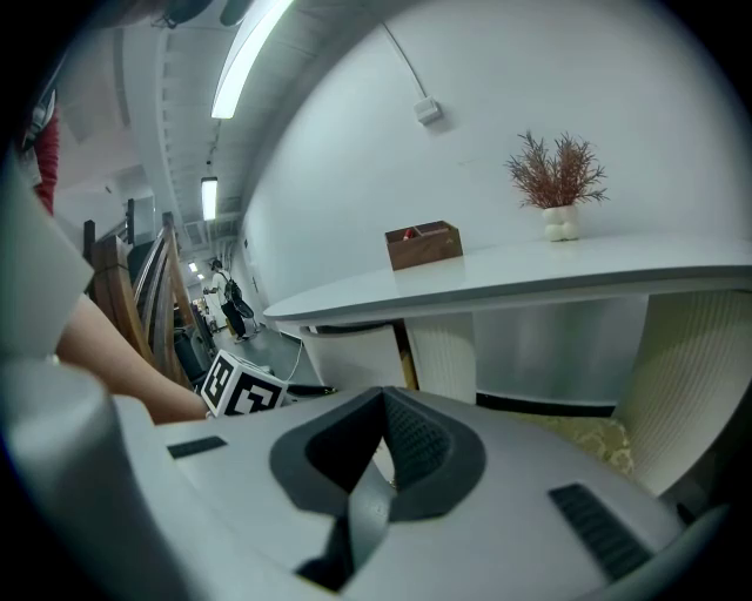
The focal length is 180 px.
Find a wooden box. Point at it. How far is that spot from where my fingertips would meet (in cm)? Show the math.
Where the fingertips would meet: pixel (370, 379), depth: about 10.7 cm
Wooden box: pixel (423, 244), depth: about 44.6 cm
Ahead = object depth - fingertip depth = 44.6 - 10.7 = 33.9 cm
Right of the fingertips: about 11.7 cm
Down from the fingertips: about -18.9 cm
Distance = sqrt(ahead^2 + right^2 + down^2) = sqrt(33.9^2 + 11.7^2 + (-18.9)^2) = 40.5 cm
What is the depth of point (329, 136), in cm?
86.1
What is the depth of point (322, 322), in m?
0.20
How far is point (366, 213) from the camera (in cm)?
87.8
